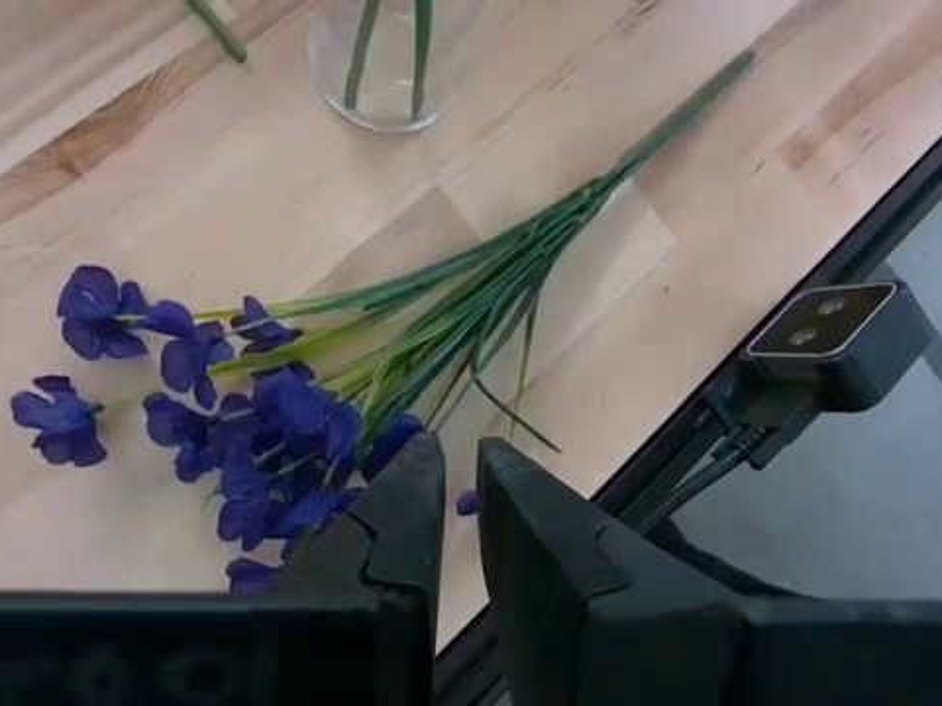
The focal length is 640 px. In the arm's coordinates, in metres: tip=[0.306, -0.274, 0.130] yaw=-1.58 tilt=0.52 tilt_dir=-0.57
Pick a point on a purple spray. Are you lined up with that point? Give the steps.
Purple spray: pixel (267, 401)
Going straight down, the gripper lands at: (365, 445)
Error right in the picture ~ -0.029 m
Error up in the picture ~ 0.013 m
Picture right, in the arm's axes = (cos(yaw), sin(yaw)) = (cos(-1.58), sin(-1.58)) = (-0.009, -1.000)
Picture up, in the arm's axes = (-sin(yaw), cos(yaw)) = (1.000, -0.009)
Move = error right * picture right + error up * picture up = -0.029 * (-0.009, -1.000) + 0.013 * (1.000, -0.009) = (0.013, 0.029) m
Target = tip + move = (0.306, -0.274) + (0.013, 0.029) = (0.319, -0.245) m
Distance to move = sqrt(0.013**2 + 0.029**2) = 0.032 m
Lined up (within 0.02 m)? 0.032 >= 0.02, so no
